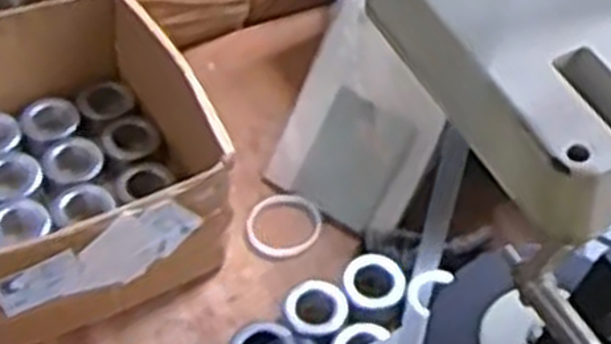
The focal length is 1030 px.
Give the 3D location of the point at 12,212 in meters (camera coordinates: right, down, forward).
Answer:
(-0.318, 0.043, 1.125)

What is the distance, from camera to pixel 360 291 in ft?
3.626

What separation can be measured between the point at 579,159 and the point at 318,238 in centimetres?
92.8

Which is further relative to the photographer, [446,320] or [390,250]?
[390,250]

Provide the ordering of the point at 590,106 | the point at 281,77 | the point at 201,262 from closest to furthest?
the point at 590,106, the point at 201,262, the point at 281,77

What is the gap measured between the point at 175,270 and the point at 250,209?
0.144 m

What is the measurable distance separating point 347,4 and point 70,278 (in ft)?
1.394

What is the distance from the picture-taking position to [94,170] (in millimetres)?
1169

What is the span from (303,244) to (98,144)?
0.875 feet

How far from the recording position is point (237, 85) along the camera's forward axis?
4.403 feet

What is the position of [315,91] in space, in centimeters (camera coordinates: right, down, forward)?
(1.2, -9.3, 118.3)

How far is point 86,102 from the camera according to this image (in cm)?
123.7

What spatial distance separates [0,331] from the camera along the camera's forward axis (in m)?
1.044

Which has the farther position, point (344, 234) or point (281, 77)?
point (281, 77)

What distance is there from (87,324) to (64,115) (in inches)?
10.72

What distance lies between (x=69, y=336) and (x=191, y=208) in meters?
0.196

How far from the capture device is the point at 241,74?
53.17 inches

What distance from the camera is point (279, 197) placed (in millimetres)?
1199

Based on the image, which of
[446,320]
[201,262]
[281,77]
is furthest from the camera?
[281,77]

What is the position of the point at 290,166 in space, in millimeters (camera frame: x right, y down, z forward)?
(-18, -7, 1207)

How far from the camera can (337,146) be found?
3.861 feet

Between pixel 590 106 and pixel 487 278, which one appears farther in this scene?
pixel 487 278

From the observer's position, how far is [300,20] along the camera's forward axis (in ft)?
4.629
